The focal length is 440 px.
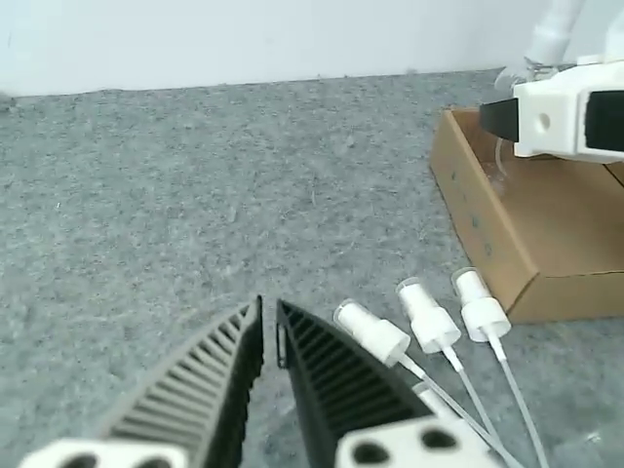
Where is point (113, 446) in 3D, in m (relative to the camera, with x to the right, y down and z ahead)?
(-0.033, 0.035, 0.074)

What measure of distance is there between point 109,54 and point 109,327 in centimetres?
31.0

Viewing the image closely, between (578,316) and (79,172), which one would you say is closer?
(578,316)

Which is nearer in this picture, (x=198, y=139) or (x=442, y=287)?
(x=442, y=287)

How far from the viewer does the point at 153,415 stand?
8.3 centimetres

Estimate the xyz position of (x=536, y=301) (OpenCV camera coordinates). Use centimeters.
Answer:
(13.5, 3.8, 26.4)

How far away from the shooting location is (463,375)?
10.08 inches

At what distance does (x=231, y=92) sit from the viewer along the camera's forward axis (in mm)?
446

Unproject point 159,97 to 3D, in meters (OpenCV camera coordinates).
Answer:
(-0.150, -0.139, 0.437)

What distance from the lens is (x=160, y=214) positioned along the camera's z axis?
1.103 feet

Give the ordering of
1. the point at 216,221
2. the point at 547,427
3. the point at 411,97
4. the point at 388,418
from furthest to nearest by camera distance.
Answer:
the point at 411,97
the point at 216,221
the point at 547,427
the point at 388,418

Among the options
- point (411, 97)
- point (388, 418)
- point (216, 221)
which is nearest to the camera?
point (388, 418)

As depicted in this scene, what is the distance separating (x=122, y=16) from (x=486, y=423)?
0.46 m

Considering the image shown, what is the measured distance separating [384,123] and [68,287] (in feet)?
0.99

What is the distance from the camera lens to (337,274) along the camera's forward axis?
1.013 ft

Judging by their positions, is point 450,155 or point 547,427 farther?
point 450,155

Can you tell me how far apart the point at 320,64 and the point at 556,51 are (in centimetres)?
26.0

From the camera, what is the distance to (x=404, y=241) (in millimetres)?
328

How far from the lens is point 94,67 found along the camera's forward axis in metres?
0.46

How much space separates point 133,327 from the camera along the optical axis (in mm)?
273

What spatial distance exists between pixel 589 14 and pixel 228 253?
48.5cm

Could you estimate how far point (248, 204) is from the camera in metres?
0.35

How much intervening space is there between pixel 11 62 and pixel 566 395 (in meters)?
0.55
